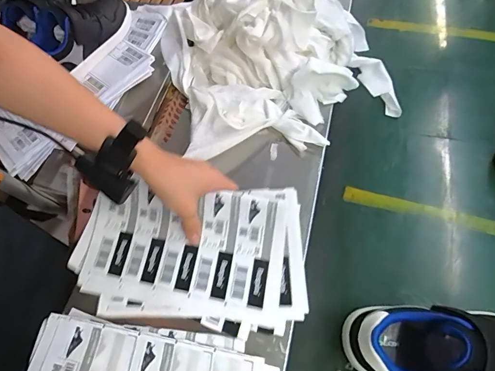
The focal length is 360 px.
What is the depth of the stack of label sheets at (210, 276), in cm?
42.5
